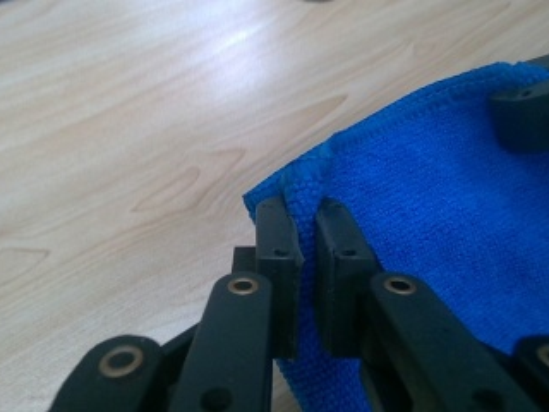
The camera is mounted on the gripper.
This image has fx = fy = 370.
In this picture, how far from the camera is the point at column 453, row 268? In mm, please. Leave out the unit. 111
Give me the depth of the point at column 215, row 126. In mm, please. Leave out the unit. 195
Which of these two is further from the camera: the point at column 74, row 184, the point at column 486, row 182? point at column 74, row 184
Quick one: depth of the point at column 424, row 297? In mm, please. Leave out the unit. 65
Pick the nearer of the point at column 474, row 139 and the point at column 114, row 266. point at column 474, row 139
